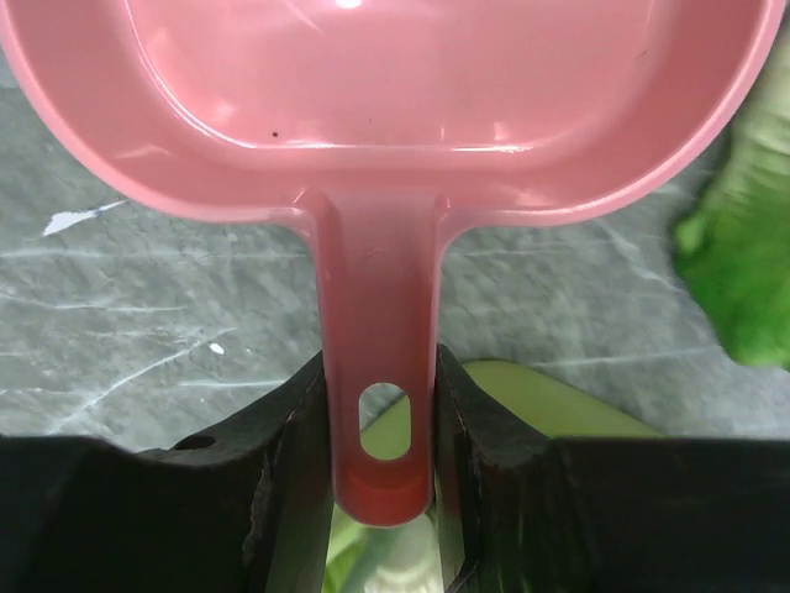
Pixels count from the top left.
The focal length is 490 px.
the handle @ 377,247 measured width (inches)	1
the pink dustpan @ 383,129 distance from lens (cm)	12
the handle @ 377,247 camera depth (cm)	11
